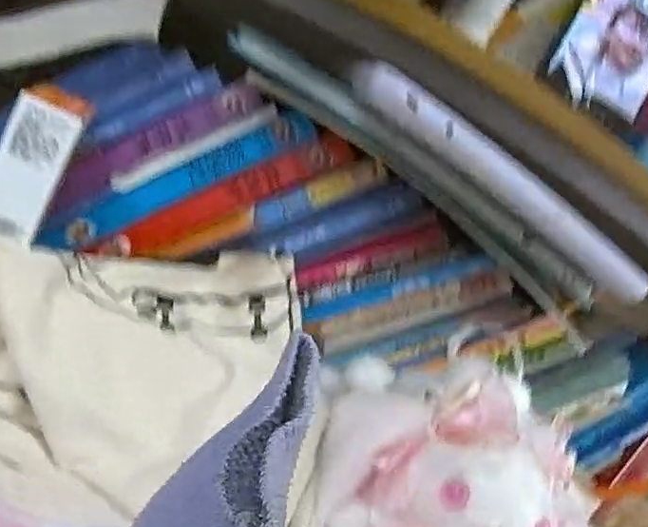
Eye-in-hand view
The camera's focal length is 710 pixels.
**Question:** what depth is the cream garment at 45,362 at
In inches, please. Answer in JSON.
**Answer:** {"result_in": 14.5}

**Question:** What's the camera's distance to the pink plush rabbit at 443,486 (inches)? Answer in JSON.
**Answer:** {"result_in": 14.9}

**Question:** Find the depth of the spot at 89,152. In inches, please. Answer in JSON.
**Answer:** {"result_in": 17.8}

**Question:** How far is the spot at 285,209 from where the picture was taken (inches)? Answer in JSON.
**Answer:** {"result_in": 18.7}

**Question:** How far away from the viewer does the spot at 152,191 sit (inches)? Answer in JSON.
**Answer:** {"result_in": 18.2}

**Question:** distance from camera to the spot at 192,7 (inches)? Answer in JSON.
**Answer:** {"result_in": 16.9}

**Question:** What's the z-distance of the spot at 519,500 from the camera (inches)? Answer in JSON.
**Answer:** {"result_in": 14.9}

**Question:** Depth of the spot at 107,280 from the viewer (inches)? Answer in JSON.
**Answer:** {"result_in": 16.9}

